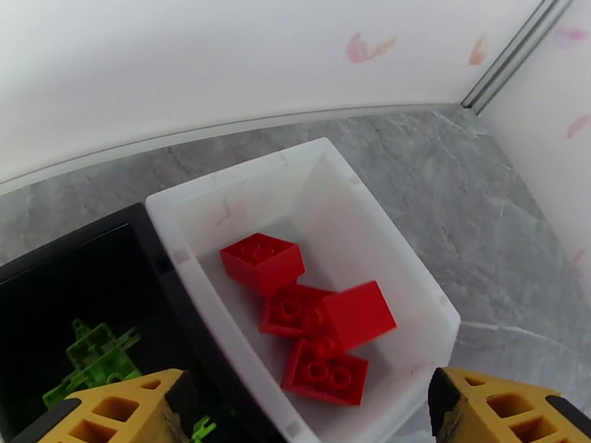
Q: Would moving the red lego @ column 264, row 262 leftward in the camera view bring it horizontally closer to the green lego @ column 100, row 359?
A: yes
Q: If someone meant to list the green lego @ column 100, row 359 and the red lego @ column 264, row 262 from right to left but mistakenly went left to right, which would they name first, the green lego @ column 100, row 359 or the red lego @ column 264, row 262?
A: the green lego
